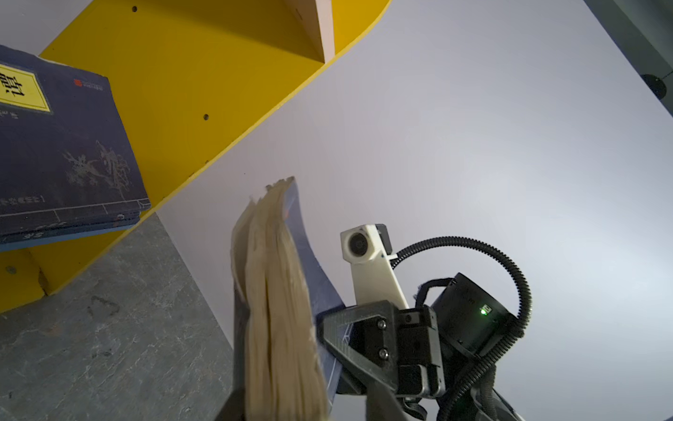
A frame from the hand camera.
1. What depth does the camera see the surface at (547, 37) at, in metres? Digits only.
0.679
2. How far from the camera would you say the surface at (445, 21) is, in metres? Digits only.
0.687
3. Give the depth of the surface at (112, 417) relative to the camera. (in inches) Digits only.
12.9
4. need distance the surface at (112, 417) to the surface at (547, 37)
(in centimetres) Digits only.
91.6
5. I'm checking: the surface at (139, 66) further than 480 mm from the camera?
no
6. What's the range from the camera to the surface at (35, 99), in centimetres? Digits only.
22.5
